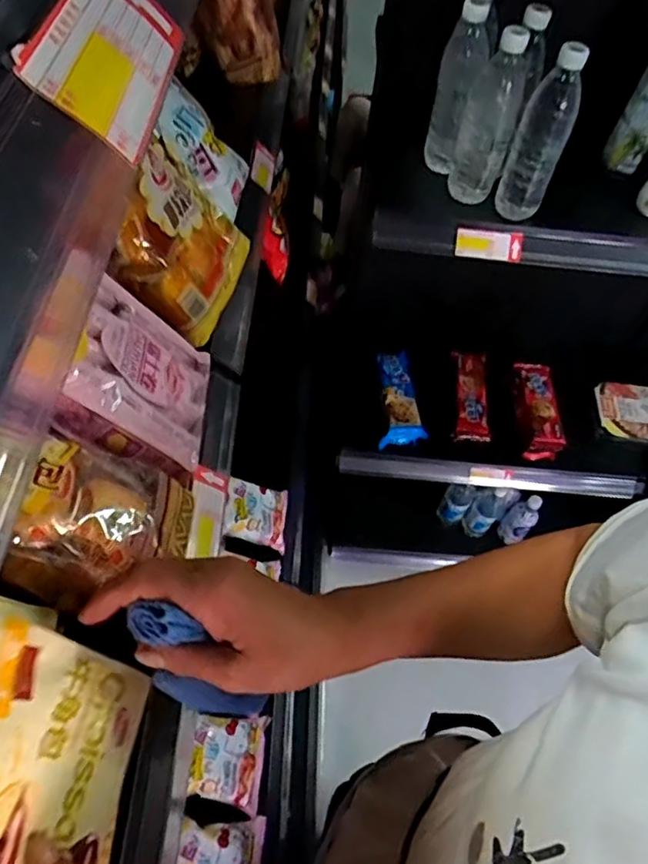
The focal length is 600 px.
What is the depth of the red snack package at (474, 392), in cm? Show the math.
Edges: (470, 353), (472, 442)
Real size ≈ 20.4 cm
Apparent size = √((472 - 470)² + (442 - 353)²) = 89 px
Depth = focal length · real size / apparent size = 600 · 20.4 / 89 = 137.5 cm
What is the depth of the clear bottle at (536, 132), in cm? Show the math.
Edges: (579, 41), (508, 220)
Real size ≈ 26.8 cm
Apparent size = √((579 - 508)² + (220 - 41)²) = 193 px
Depth = focal length · real size / apparent size = 600 · 26.8 / 193 = 83.3 cm
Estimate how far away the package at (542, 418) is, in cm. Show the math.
Edges: (531, 363), (546, 461)
Real size ≈ 22.6 cm
Apparent size = √((546 - 531)² + (461 - 363)²) = 99 px
Depth = focal length · real size / apparent size = 600 · 22.6 / 99 = 137.0 cm
